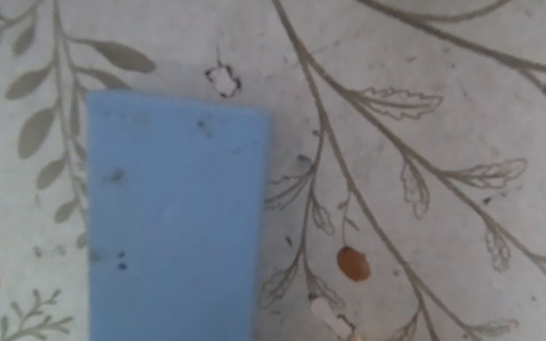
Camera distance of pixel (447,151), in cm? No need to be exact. 8
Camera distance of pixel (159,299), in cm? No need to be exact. 8
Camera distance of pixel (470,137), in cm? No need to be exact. 8
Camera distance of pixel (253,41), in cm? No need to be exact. 8
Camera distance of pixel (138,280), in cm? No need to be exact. 8
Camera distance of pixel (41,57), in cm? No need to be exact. 9
